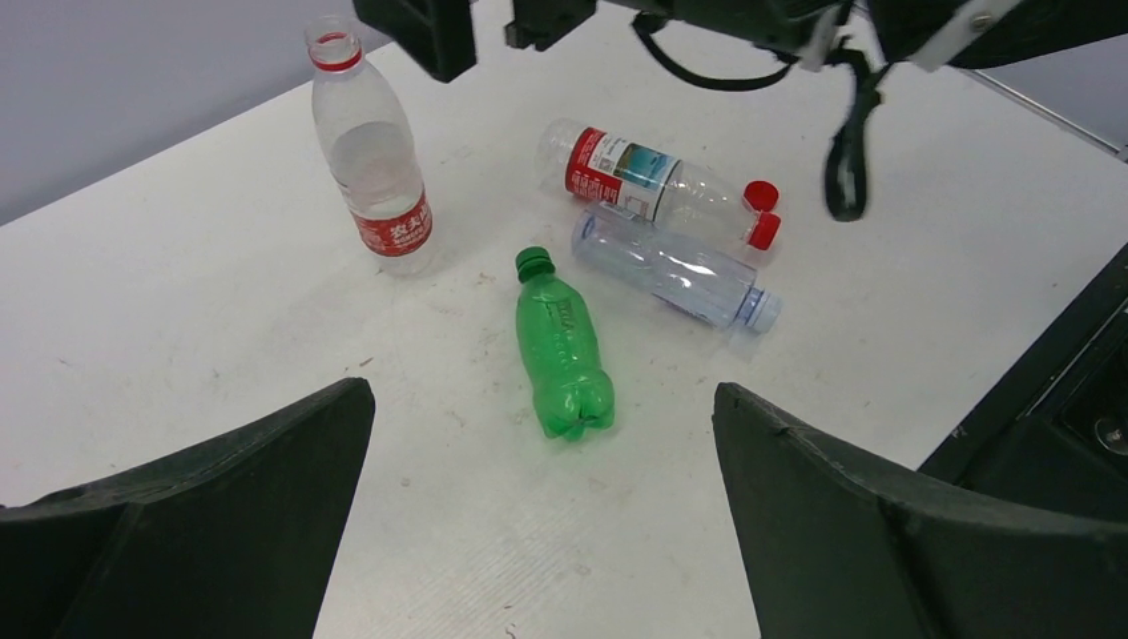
1. After mirroring the image left-to-right, which would appear higher, the bottle at <573, 392> or the red cap at <765, 229>?
the red cap
2. For an observer opposite the camera and looking at it, does the bottle at <573, 392> appear to the left of the red cap at <765, 229>?
no
3. Which of the bottle at <573, 392> or the red cap at <765, 229> leaves more empty space between itself and the top of the image?
the bottle
4. Viewing this image upside down (turned, not mirrored), which side of the red cap at <765, 229> is the bottle at <573, 392> on, left or right?
right
